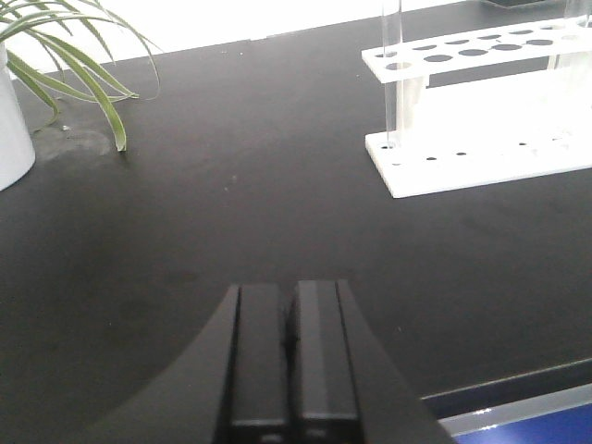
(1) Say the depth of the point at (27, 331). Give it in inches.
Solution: approximately 12.3 in
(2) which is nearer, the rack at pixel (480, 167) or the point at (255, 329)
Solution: the point at (255, 329)
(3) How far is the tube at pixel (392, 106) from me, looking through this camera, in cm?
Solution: approximately 39.9 cm
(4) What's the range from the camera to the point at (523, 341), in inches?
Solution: approximately 10.1 in
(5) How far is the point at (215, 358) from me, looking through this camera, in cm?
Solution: approximately 8.5 cm
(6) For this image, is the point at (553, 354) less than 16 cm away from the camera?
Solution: no
